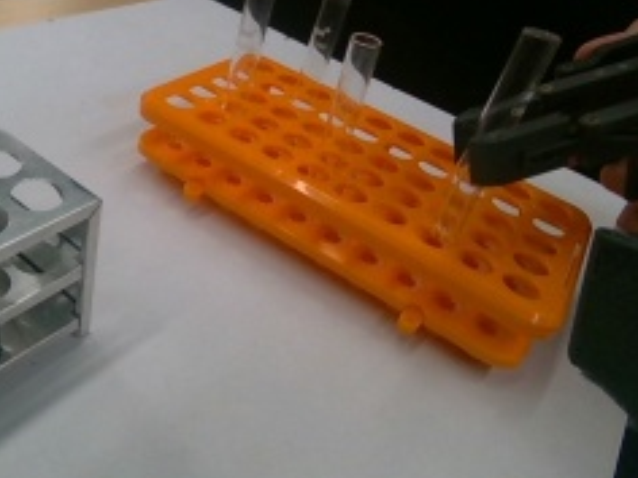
the spot at 179,430 camera depth:
23 centimeters
nearer the camera, the spot at 417,460 or the spot at 598,271:
the spot at 598,271
3D dist the spot at 496,149 to the spot at 179,430:
17 centimeters
the spot at 496,149 or the spot at 293,160 nearer camera:
the spot at 496,149
range to the spot at 12,449:
20 centimeters
the spot at 431,20 depth from viewpoint:
114 centimeters
